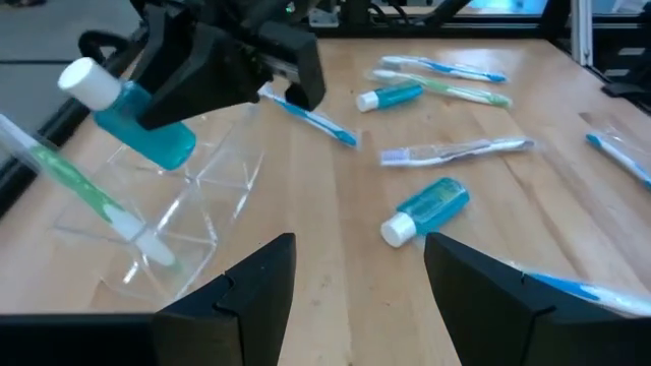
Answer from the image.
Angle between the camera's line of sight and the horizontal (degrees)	45
